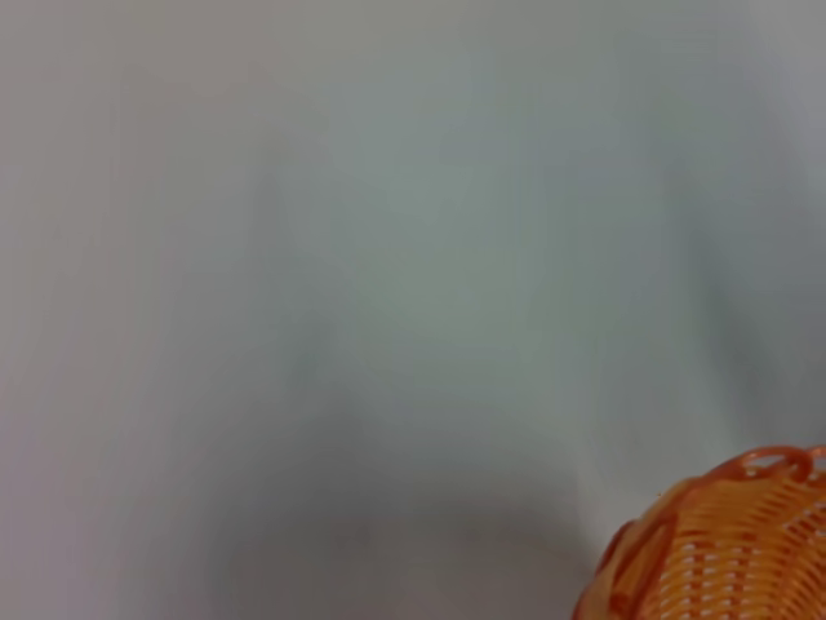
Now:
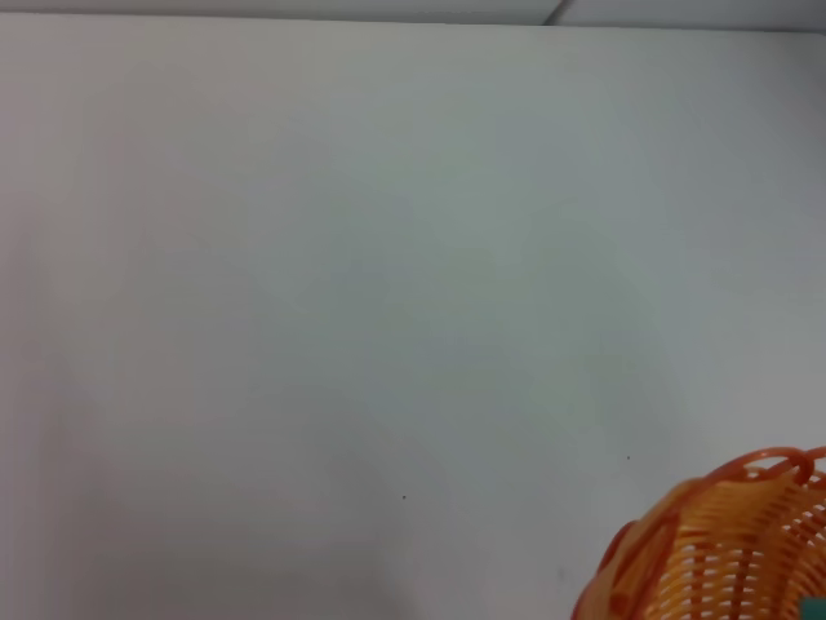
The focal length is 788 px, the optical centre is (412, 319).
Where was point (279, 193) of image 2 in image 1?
[508, 111]
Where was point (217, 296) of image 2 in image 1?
[449, 220]
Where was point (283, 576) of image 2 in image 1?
[524, 504]
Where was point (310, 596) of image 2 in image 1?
[552, 525]
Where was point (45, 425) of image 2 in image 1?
[295, 347]
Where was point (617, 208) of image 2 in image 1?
out of view
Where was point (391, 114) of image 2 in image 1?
[624, 20]
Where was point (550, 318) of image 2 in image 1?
[804, 241]
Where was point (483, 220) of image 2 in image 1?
[727, 133]
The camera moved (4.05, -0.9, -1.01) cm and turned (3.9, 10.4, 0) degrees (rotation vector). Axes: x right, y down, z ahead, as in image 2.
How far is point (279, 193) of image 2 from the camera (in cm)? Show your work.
Match in image 1: (508, 111)
Lens distortion: small
Corrected for the turn = (508, 111) rotated by (-3.9, -10.4, 0) degrees = (364, 169)
Shift in x = 364 - 279 = 85 px
Pixels from centre = 364 - 412 = -48 px
Depth = (focal length * move right - pixels from centre * move ahead) / shift = (788 * 4.05 - (-48) * (-1.01)) / 85 = (3191.4 - 48.48) / 85 = 3142.92 / 85 = 37.0 cm
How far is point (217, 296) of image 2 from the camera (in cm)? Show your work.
Match in image 1: (449, 220)
Lens distortion: small
Corrected for the turn = (449, 220) rotated by (-3.9, -10.4, 0) degrees = (305, 274)
Shift in x = 305 - 217 = 88 px
Pixels from centre = 305 - 412 = -107 px
Depth = (focal length * move right - pixels from centre * move ahead) / shift = (788 * 4.05 - (-107) * (-1.01)) / 88 = (3191.4 - 108.07) / 88 = 3083.33 / 88 = 35.0 cm
